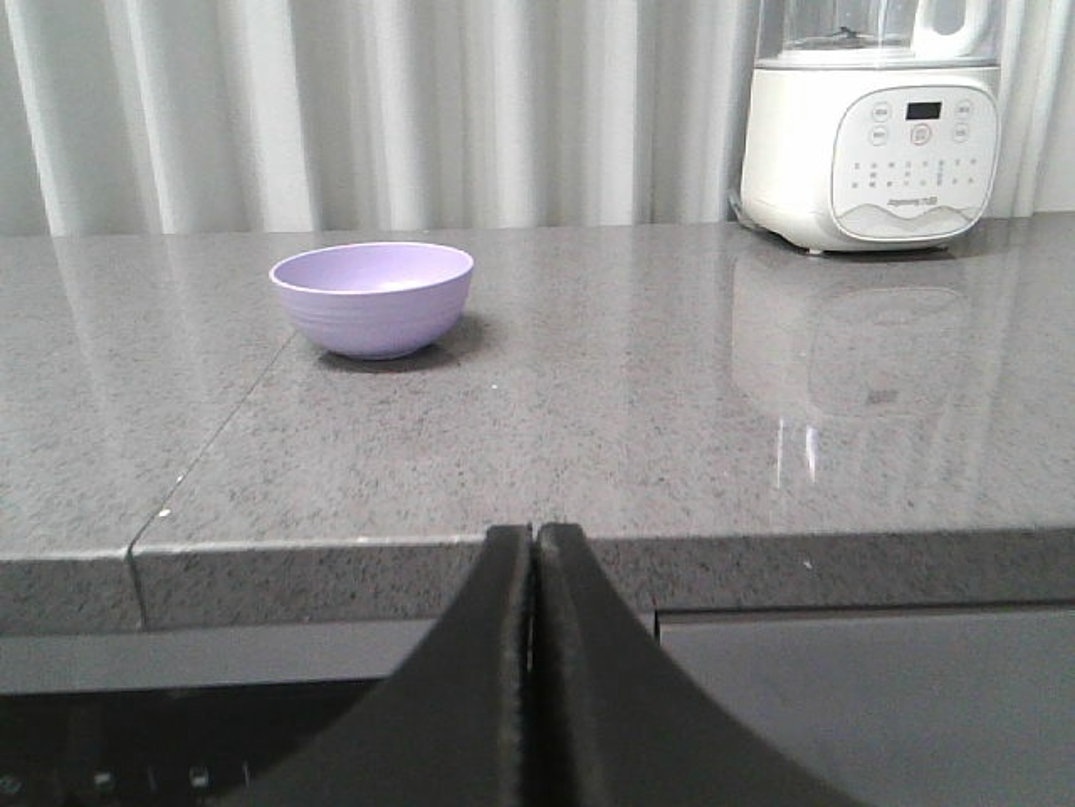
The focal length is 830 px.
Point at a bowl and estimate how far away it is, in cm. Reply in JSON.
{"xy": [367, 301], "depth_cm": 49.7}
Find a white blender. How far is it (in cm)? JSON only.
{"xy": [875, 121], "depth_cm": 70.6}
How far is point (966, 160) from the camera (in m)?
0.725
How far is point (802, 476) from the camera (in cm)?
39.8
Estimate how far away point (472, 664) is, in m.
0.080
